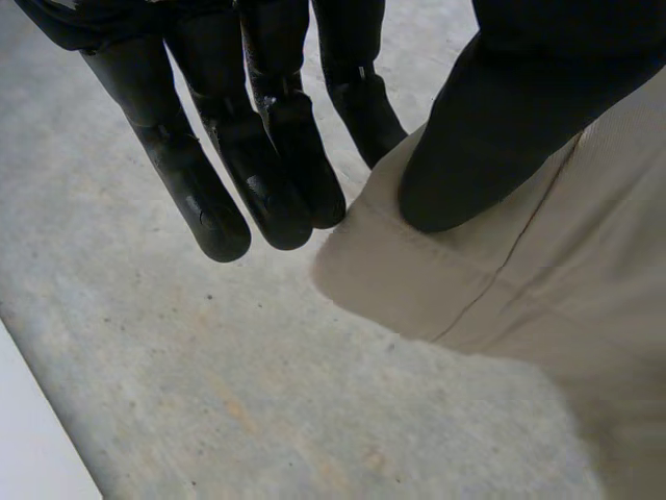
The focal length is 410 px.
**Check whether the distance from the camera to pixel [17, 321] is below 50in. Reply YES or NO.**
YES

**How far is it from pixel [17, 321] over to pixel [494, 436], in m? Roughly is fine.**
0.78m or so.

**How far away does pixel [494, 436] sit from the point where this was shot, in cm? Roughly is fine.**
I'd estimate 49cm.

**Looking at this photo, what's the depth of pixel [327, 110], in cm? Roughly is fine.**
Maybe 68cm.

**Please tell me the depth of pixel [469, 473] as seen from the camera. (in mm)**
484mm from the camera.

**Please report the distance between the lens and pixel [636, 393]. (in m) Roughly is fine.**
Its depth is about 0.46m.

